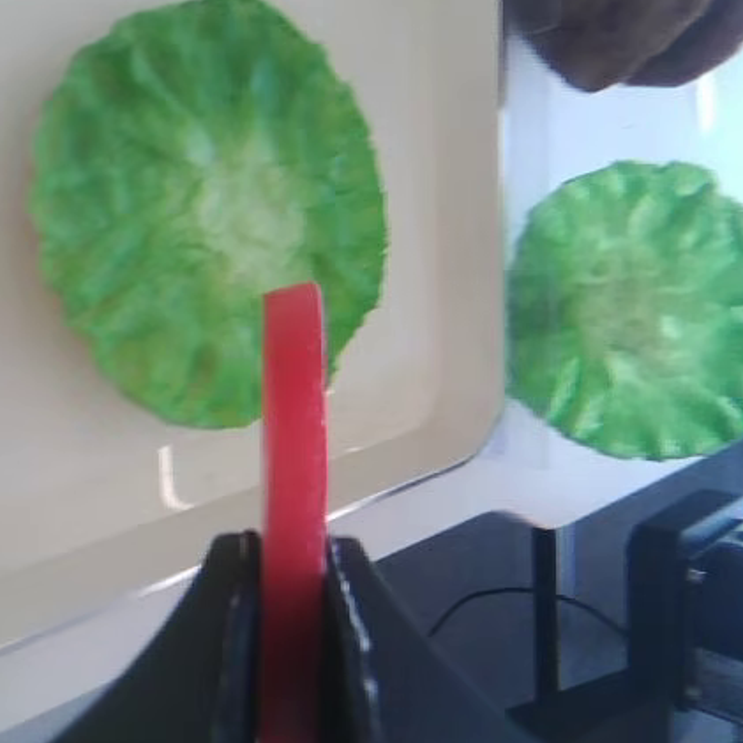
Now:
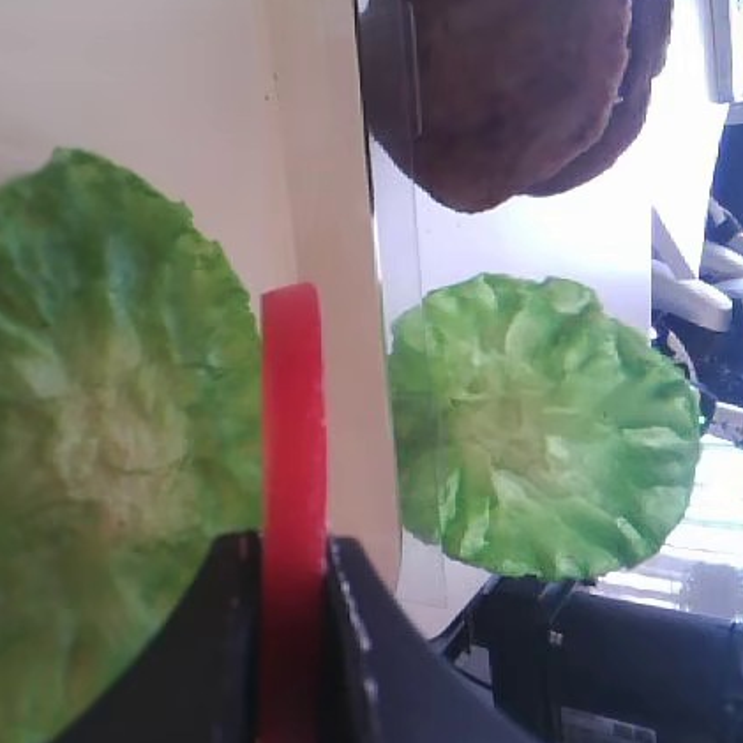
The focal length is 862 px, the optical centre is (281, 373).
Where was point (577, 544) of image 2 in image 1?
[681, 424]
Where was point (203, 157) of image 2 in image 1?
[354, 31]
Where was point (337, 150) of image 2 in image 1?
[473, 35]
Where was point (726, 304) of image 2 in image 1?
out of view
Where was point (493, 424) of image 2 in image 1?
[612, 306]
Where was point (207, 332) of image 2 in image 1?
[331, 154]
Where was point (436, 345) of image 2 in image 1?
[566, 231]
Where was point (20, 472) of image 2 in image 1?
[172, 213]
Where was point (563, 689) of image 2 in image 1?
[700, 627]
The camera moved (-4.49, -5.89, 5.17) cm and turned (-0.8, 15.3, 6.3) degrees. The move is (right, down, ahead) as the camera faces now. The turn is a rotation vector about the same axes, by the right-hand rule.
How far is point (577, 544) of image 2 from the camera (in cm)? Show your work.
In image 1: (681, 424)
Lens distortion: small
Corrected for the turn = (681, 424) rotated by (0.8, -15.3, -6.3) degrees = (429, 380)
Parallax in y = 380 - 544 = -164 px
Pixels from centre = 380 - 373 = 7 px
Depth = (focal length × move down - pixels from centre × move ahead) / parallax = (862 × (-5.89) - 7 × 5.17) / (-164) = (-5077.18 - 36.19) / (-164) = -5113.37 / (-164) = 31.2 cm
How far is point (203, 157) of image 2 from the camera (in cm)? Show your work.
In image 1: (354, 31)
Lens distortion: small
Corrected for the turn = (354, 31) rotated by (0.8, -15.3, -6.3) degrees = (82, 17)
Parallax in y = 17 - 157 = -140 px
Pixels from centre = 17 - 373 = -356 px
Depth = (focal length × move down - pixels from centre × move ahead) / parallax = (862 × (-5.89) - (-356) × 5.17) / (-140) = (-5077.18 - (-1840.52)) / (-140) = -3236.66 / (-140) = 23.1 cm
